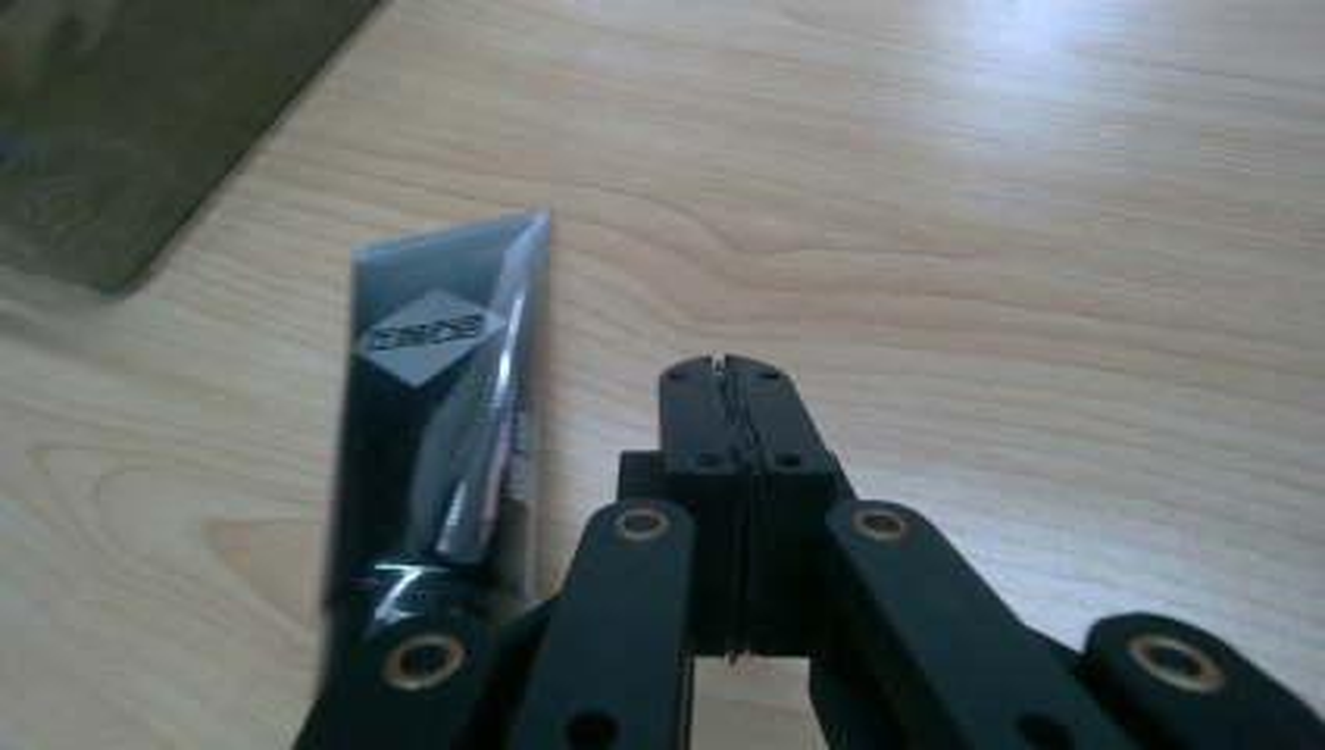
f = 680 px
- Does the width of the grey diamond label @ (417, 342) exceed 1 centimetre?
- Yes
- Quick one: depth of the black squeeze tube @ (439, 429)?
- I'd estimate 15.3 centimetres.
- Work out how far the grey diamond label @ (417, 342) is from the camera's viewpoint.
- Depth: 17.0 centimetres.
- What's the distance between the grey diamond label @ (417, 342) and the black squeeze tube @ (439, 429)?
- Best guess: 2.8 centimetres.
